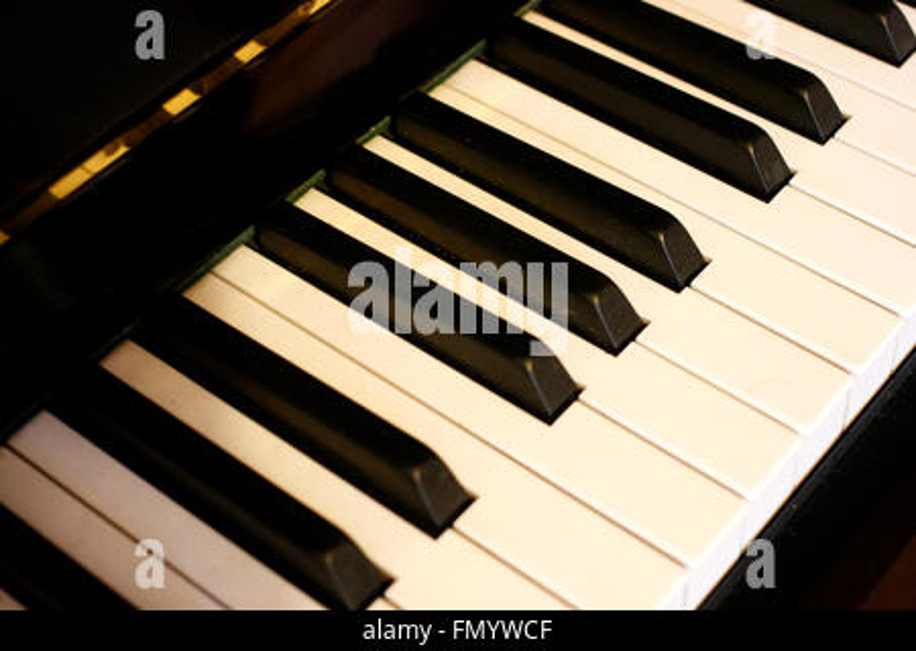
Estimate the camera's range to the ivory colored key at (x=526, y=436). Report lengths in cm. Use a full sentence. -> The ivory colored key at (x=526, y=436) has a depth from the camera of 49.2 cm.
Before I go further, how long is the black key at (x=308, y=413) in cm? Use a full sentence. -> Along its longest axis, the black key at (x=308, y=413) measures 9.1 cm.
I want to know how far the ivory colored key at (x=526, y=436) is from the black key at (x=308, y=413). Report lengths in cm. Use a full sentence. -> The ivory colored key at (x=526, y=436) and the black key at (x=308, y=413) are 5.5 cm apart.
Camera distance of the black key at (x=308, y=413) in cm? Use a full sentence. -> Looking through the camera, the black key at (x=308, y=413) is about 49.3 cm away.
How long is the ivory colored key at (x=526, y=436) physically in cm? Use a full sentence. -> Along its longest axis, the ivory colored key at (x=526, y=436) measures 14.7 cm.
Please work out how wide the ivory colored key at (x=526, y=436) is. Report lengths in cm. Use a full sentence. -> To grasp the ivory colored key at (x=526, y=436), the gripper must open about 2.0 cm.
